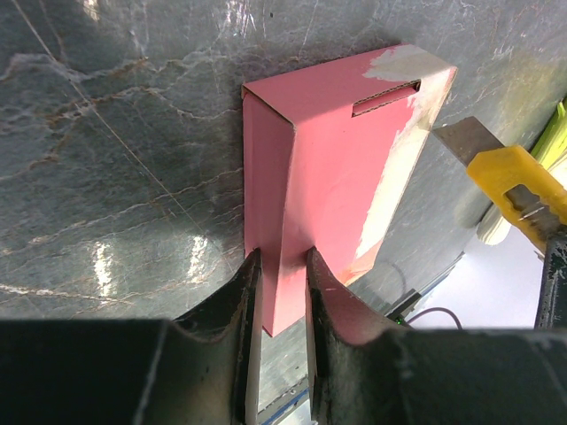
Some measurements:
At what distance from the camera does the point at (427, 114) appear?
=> about 136 millimeters
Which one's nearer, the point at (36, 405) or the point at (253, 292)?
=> the point at (36, 405)
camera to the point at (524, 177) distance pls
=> about 127 millimeters
